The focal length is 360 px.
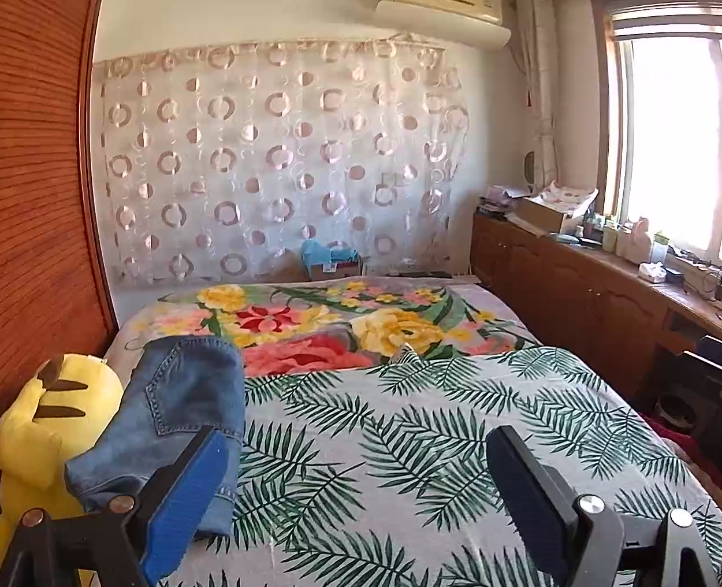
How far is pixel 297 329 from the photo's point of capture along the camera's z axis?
1.11m

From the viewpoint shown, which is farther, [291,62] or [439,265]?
[439,265]

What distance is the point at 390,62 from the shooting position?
5.834 ft

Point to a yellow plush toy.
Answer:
(41, 428)

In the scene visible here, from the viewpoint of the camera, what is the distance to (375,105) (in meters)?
1.86

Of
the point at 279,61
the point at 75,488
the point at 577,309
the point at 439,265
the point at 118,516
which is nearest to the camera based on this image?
the point at 118,516

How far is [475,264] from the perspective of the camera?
2.25m

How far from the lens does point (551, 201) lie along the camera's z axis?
175.3 centimetres

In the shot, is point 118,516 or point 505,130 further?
point 505,130

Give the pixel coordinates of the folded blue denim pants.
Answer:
(174, 405)

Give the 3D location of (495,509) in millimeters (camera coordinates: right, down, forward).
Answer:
(123, 190, 260)

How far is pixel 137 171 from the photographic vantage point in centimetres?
163.4

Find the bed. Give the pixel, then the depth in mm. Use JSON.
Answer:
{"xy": [306, 319], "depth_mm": 1177}

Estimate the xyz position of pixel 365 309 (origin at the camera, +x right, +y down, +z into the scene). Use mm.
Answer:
(15, 56, 1274)

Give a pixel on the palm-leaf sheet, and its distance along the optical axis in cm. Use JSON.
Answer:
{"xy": [423, 469], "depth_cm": 31.3}

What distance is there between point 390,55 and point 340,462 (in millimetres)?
2146

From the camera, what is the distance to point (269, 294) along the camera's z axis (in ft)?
4.43

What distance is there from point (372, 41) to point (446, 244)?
1.36 metres

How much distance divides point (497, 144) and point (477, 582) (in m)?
2.40

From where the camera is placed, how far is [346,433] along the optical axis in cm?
36.1

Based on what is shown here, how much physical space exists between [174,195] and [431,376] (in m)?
1.85
